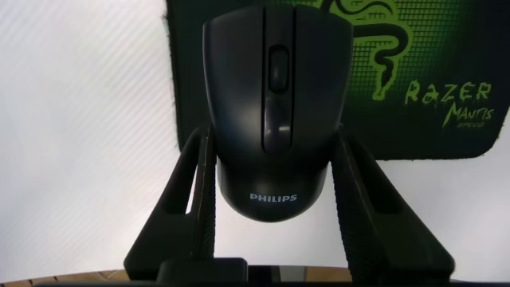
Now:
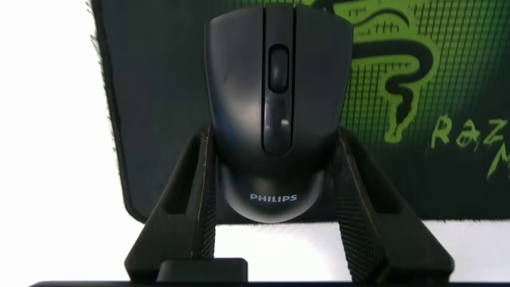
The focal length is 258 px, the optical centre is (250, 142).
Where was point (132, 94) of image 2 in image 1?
[189, 62]
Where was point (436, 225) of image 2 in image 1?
[406, 163]
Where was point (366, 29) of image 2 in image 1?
[363, 16]
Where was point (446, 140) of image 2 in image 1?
[415, 99]
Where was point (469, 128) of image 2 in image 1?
[431, 90]
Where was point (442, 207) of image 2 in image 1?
[411, 149]
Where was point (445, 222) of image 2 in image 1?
[412, 160]
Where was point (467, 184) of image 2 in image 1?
[429, 132]
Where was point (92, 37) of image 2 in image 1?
[162, 17]
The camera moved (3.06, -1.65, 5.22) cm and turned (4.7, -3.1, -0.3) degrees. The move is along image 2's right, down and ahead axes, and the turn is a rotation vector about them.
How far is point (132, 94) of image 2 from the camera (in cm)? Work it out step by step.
Match in image 1: (189, 62)
Lens distortion: small
With the camera's turn undone = (189, 62) rotated by (-4.7, 3.1, 0.3) degrees = (205, 85)
Disparity in x = 205 − 132 = 73 px
Pixels from centre = 205 − 250 = -45 px
Depth = (focal length × move right − pixels from centre × move ahead) ÷ disparity = (258 × 3.06 − (-45) × 5.22) ÷ 73 = (789.48 − (-234.9)) ÷ 73 = 1024.38 ÷ 73 = 14.0 cm
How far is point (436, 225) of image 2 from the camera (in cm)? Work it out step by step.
Match in image 1: (406, 163)
Lens distortion: small
With the camera's turn undone = (406, 163) rotated by (-4.7, 3.1, 0.3) degrees = (427, 187)
Disparity in y = 187 − 225 = -38 px
Pixels from centre = 187 − 142 = 45 px
Depth = (focal length × move down − pixels from centre × move ahead) ÷ disparity = (258 × (-1.65) − 45 × 5.22) ÷ (-38) = (-425.7 − 234.9) ÷ (-38) = -660.6 ÷ (-38) = 17.4 cm
